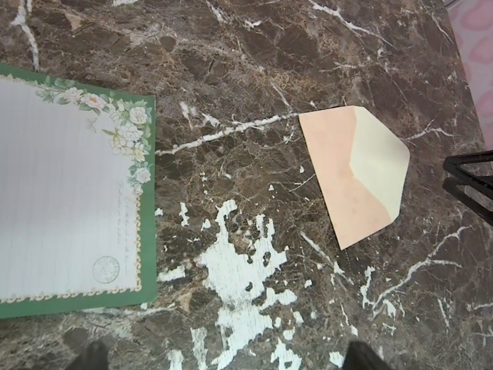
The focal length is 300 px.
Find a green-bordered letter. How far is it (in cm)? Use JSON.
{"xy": [59, 193], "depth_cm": 23.0}
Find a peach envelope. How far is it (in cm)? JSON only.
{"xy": [350, 174], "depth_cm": 38.9}
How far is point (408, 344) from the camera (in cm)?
37.7
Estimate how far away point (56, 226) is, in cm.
22.4
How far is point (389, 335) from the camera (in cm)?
36.5
